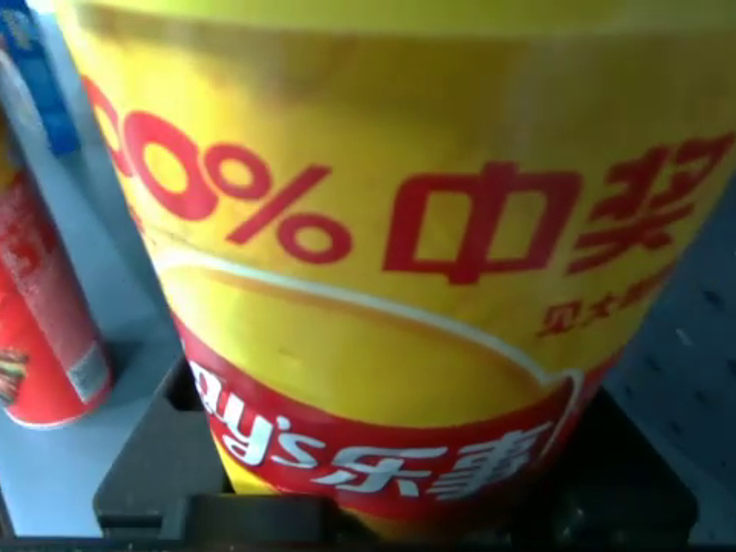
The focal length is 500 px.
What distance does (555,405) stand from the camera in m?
0.062

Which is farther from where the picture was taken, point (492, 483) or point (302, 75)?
point (492, 483)

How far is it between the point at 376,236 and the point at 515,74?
0.015 metres

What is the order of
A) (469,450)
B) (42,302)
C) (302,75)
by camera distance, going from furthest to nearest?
1. (42,302)
2. (469,450)
3. (302,75)

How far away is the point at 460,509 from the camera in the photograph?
72mm

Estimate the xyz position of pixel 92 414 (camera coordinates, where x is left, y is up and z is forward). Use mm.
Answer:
(170, -86, 296)

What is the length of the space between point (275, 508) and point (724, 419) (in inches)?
9.59

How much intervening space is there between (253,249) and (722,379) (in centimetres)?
25.3

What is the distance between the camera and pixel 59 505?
0.845 ft

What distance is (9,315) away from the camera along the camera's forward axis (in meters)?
0.217

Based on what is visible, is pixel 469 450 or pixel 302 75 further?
pixel 469 450

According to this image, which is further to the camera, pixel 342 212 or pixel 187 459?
pixel 187 459

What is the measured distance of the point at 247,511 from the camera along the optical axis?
67 mm

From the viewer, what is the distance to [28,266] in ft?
0.698

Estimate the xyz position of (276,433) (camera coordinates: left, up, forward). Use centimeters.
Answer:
(1.1, -1.9, 6.0)

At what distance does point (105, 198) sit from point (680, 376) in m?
0.463

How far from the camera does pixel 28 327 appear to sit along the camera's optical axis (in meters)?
0.229

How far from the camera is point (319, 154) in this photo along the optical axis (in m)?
0.037

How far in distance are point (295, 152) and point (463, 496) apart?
0.177ft

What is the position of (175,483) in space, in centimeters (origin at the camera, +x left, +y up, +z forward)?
(2.9, -3.2, 7.4)

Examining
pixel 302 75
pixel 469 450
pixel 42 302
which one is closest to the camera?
pixel 302 75

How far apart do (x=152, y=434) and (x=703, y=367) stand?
24.1cm

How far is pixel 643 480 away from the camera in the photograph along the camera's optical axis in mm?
77
